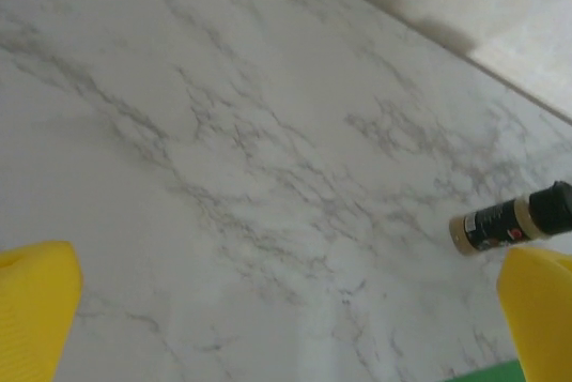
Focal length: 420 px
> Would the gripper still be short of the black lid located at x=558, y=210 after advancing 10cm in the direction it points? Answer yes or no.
yes
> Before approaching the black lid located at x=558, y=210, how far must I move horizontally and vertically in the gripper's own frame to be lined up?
right by 20.7cm / down by 13.5cm
